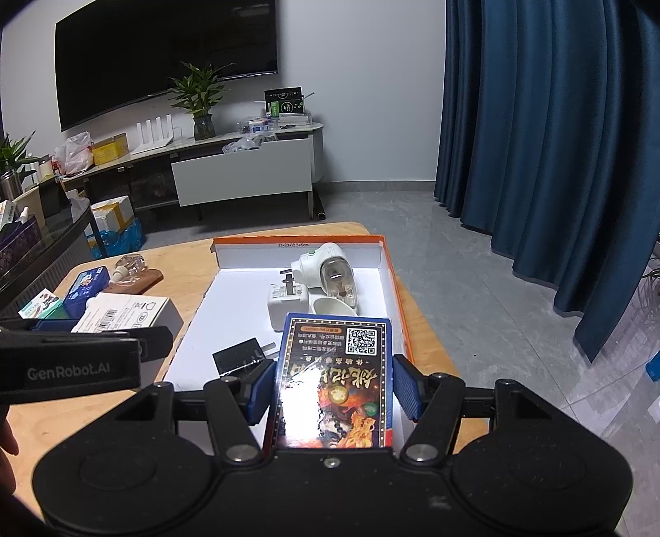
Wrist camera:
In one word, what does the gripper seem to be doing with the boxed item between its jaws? Grasping
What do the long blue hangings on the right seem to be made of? Fabric
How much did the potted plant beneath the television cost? The photo can't tell us what the plant cost.
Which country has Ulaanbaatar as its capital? Mongolia
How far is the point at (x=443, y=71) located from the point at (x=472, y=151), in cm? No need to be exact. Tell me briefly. Estimated: 55 centimeters.
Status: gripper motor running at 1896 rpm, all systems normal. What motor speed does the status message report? The status message reports a motor speed of 1896 rpm.
